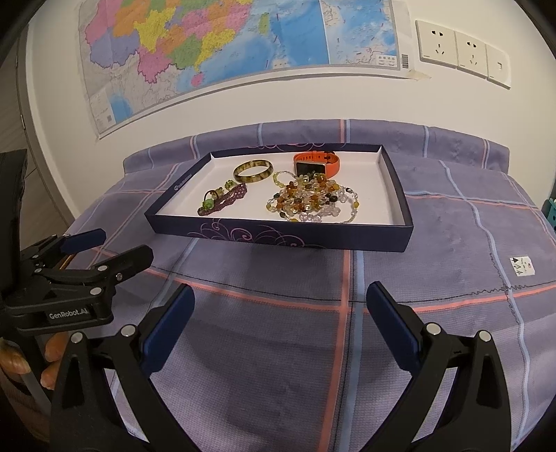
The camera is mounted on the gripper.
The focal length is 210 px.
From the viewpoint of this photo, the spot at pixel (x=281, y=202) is 9 inches away.
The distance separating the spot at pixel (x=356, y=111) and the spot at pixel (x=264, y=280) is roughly 14 inches.
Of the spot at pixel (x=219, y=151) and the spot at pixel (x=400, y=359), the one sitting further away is the spot at pixel (x=219, y=151).
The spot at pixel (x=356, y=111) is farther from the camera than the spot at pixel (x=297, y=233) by 7 inches.
